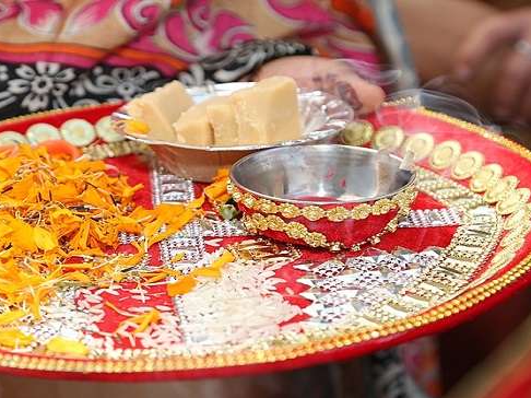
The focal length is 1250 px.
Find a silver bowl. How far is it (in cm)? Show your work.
Pixel: (220, 156)
Edge pixels: (119, 132), (353, 110)
Span in the image = sqrt((353 - 119)^2 + (132 - 110)^2) = 235 px
True span: about 11.0 cm
Depth = focal length * true span / span in the image = 1250 * 11.0 / 235 = 58.5 cm
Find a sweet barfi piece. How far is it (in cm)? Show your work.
Pixel: (268, 112)
Edge pixels: (238, 137), (296, 88)
Span in the image = sqrt((296 - 238)^2 + (137 - 88)^2) = 76 px
True span: about 3.4 cm
Depth = focal length * true span / span in the image = 1250 * 3.4 / 76 = 55.9 cm
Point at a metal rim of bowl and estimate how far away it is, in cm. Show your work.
Pixel: (319, 201)
Edge pixels: (229, 173), (415, 179)
Span in the image = sqrt((415 - 229)^2 + (179 - 173)^2) = 186 px
True span: about 7.7 cm
Depth = focal length * true span / span in the image = 1250 * 7.7 / 186 = 51.7 cm
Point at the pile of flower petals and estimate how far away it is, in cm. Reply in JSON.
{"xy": [11, 234], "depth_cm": 50.9}
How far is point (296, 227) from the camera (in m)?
0.505
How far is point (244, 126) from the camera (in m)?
0.563
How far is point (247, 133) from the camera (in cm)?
56.3
